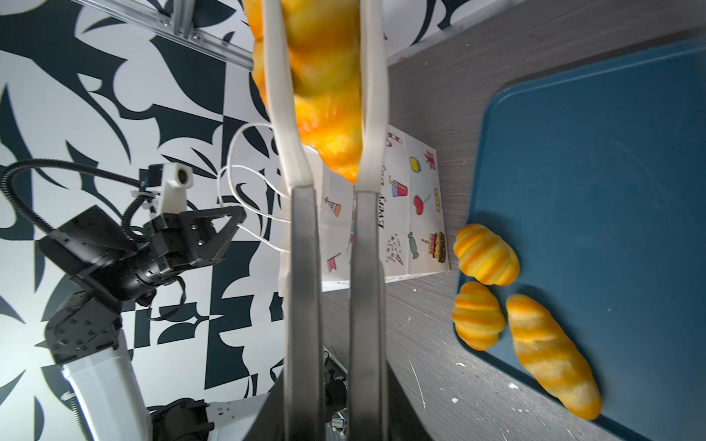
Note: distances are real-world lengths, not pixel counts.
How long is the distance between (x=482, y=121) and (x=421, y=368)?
0.42m

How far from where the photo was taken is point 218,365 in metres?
0.76

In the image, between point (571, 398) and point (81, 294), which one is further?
point (81, 294)

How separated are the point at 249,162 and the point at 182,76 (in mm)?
245

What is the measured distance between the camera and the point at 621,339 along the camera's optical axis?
0.27m

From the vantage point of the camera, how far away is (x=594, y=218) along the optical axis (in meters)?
0.29

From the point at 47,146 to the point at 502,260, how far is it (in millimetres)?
850

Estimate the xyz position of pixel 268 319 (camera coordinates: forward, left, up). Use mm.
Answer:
(839, 230, -305)

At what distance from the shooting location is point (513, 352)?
35.0 cm

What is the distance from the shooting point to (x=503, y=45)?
37.4 cm

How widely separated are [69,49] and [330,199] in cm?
65.0

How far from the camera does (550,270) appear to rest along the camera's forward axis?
31.7cm

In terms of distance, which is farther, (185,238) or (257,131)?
(257,131)

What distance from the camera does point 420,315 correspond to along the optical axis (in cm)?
47.7

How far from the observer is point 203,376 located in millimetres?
740

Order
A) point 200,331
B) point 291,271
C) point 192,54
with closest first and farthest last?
point 291,271 → point 192,54 → point 200,331

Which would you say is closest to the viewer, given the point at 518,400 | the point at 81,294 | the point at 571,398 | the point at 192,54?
the point at 571,398

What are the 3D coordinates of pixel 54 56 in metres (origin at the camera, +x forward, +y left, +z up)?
(0.490, 0.559, 0.311)

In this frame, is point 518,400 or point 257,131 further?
point 257,131

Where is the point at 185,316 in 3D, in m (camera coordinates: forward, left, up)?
(0.690, 0.420, -0.242)

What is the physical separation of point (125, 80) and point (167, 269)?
0.52m

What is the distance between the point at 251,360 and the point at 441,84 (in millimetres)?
898

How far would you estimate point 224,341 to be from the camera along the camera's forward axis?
2.500ft
